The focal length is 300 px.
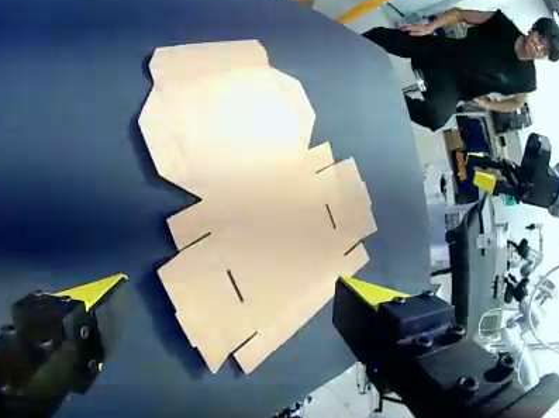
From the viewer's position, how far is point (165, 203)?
28.2 cm

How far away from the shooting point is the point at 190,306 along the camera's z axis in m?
0.289

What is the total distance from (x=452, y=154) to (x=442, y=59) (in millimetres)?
2854

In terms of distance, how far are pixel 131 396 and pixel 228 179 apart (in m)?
0.267

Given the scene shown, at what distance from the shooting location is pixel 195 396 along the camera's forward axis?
281 millimetres

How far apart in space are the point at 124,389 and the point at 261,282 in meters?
0.201

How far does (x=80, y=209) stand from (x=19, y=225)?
0.206 feet

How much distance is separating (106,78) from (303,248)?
322mm

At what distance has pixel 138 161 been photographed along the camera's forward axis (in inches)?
10.44

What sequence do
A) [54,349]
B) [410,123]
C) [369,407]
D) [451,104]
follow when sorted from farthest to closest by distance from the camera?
[369,407]
[451,104]
[410,123]
[54,349]

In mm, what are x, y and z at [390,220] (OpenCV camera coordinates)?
(232, 27, 589)

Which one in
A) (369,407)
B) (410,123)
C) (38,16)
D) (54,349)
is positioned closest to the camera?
(54,349)

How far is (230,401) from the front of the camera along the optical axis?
1.020ft

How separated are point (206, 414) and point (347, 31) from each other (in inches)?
29.86

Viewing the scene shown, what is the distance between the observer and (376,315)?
0.085 metres

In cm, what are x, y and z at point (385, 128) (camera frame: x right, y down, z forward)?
(24.1, -17.2, 62.2)

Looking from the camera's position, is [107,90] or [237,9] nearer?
[107,90]

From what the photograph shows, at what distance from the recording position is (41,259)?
19.5 cm

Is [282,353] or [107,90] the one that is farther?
[282,353]

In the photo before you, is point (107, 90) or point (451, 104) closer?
point (107, 90)

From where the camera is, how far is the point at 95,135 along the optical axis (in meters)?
0.236

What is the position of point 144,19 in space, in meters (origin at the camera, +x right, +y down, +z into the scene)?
(-0.155, -0.225, 0.273)

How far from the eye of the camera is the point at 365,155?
1.782ft
